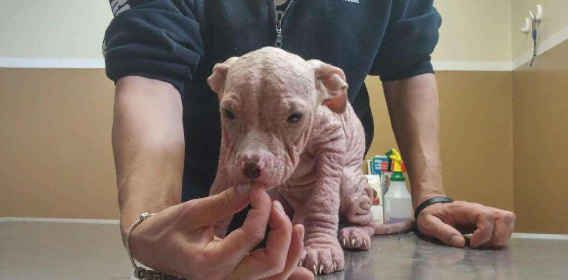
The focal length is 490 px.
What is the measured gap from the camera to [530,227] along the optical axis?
249 centimetres

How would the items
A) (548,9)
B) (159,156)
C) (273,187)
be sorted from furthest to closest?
1. (548,9)
2. (159,156)
3. (273,187)

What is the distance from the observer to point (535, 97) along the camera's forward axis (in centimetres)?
248

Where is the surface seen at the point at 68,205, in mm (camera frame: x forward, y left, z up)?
(2840, 1247, -382)

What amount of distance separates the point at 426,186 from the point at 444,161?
147cm

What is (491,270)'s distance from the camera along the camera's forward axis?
3.17ft

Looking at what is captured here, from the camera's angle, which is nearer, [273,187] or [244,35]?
[273,187]

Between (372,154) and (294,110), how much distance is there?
7.00 ft

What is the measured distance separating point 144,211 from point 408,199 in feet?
5.61

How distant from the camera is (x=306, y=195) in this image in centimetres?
99

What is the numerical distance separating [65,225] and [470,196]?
82.0 inches

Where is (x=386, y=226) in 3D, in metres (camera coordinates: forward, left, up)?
(1.43, -0.30, -0.25)

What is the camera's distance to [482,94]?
280 cm

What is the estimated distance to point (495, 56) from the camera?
282cm

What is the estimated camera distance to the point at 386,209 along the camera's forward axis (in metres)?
2.20

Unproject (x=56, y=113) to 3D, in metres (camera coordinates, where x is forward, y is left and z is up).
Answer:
(2.89, 1.34, 0.15)

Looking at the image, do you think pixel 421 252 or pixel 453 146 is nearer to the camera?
pixel 421 252

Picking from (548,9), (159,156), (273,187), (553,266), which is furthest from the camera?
(548,9)

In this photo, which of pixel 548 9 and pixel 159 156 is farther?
pixel 548 9

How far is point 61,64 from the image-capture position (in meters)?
2.91

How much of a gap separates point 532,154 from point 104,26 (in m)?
2.52

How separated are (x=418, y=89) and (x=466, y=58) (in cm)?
157

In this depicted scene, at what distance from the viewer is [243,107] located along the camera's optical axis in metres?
0.69
